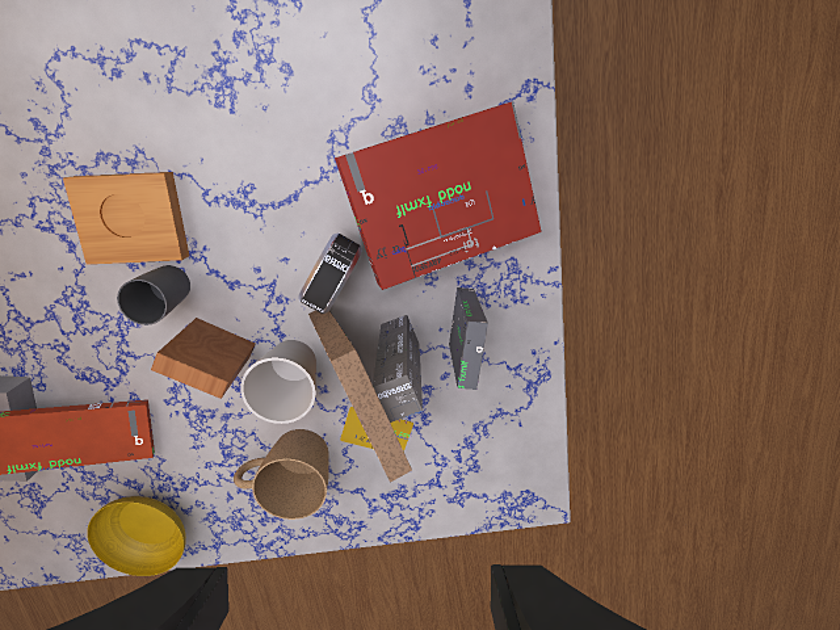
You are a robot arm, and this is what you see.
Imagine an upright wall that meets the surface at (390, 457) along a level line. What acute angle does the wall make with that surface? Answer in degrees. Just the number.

72

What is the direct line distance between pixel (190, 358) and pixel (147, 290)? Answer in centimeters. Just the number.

11.4

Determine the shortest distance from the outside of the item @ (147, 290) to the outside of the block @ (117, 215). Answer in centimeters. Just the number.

0.8

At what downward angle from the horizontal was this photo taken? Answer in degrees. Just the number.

70

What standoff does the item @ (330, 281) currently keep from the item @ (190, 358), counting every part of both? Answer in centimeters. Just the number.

9.8

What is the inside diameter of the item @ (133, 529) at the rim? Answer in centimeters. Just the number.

12.2

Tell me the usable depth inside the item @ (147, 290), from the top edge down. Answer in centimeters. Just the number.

6.3

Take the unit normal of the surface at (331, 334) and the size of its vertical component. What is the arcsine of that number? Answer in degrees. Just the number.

0

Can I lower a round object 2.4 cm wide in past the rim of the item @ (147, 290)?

Yes

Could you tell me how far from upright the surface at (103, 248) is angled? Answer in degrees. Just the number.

90

